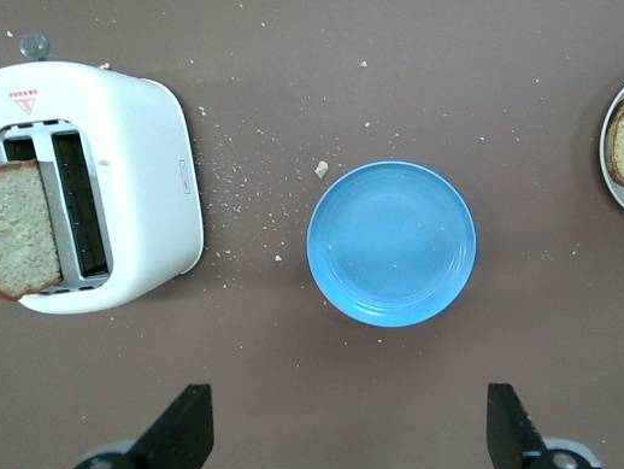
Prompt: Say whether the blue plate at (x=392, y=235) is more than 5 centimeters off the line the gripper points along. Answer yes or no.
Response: No.

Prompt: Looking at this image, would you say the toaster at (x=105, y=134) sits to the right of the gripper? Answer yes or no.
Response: No.

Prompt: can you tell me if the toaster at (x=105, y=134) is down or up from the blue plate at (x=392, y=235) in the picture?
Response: Up.

